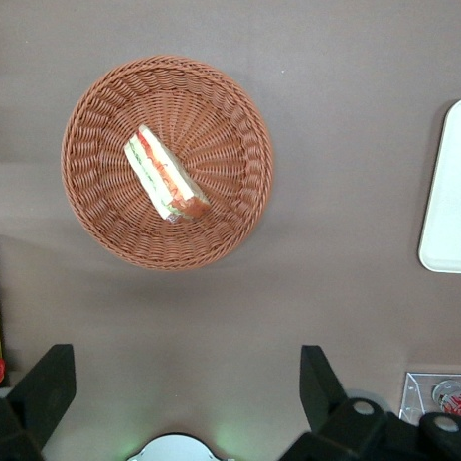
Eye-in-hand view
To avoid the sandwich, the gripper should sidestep right.
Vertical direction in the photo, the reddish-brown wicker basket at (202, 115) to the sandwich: down.
